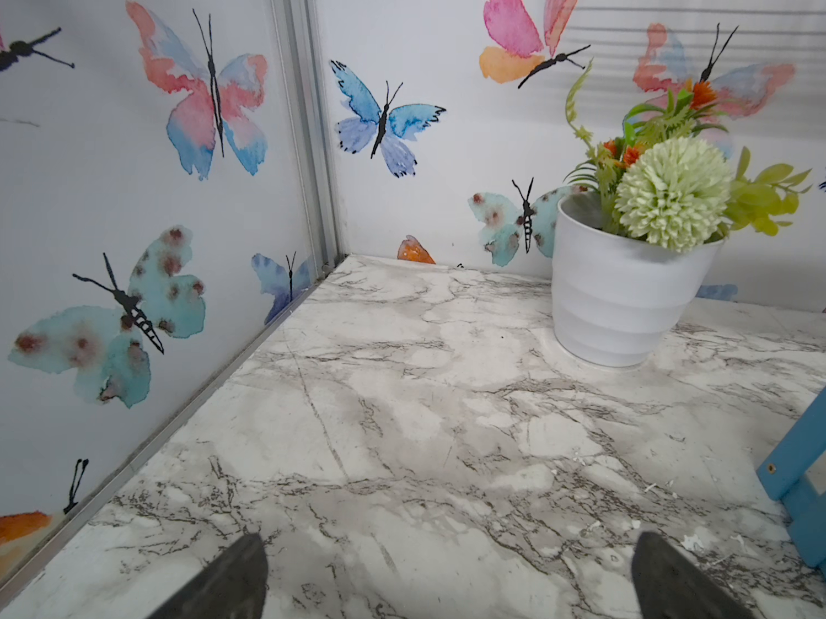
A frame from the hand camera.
**from the fingertips, is the green-bloom pot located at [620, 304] under 30 cm away
(Y/N)**
Y.

